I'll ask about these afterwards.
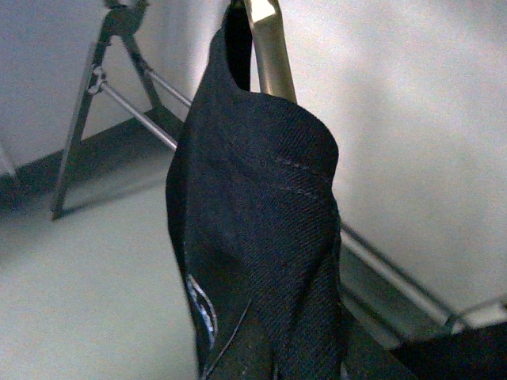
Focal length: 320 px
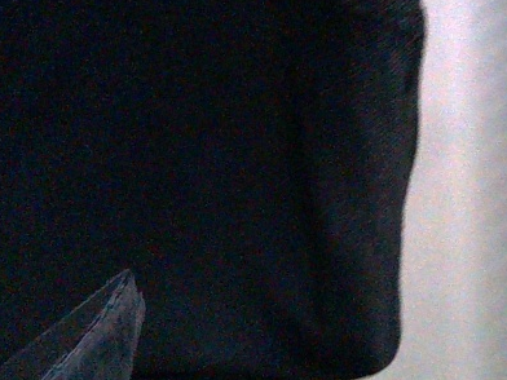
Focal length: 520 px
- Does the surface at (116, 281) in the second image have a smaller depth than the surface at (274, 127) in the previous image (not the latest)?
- no
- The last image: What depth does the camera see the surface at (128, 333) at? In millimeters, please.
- 98 mm
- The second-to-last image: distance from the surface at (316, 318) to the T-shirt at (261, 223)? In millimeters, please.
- 23 mm
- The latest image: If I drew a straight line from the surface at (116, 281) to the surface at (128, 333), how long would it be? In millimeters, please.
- 11 mm
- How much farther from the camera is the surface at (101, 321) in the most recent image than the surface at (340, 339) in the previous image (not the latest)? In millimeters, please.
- 25 mm
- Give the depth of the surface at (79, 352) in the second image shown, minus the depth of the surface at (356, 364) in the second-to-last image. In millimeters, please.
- 23 mm
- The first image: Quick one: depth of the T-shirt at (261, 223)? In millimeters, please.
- 70 mm
